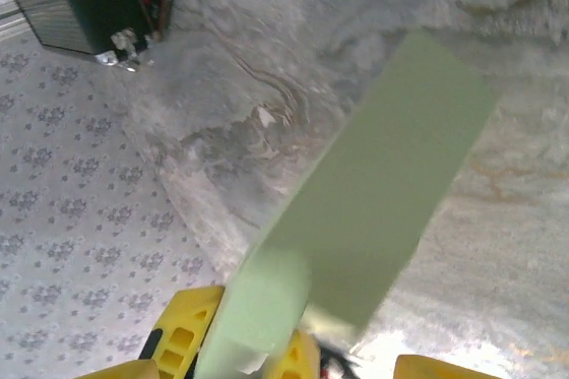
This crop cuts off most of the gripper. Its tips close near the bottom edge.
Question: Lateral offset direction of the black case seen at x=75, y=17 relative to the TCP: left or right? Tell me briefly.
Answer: Confirmed: left.

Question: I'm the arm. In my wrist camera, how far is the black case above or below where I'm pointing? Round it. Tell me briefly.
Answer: 9 centimetres up in the tool frame.

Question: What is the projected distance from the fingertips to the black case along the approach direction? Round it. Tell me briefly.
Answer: Estimated 34 centimetres.

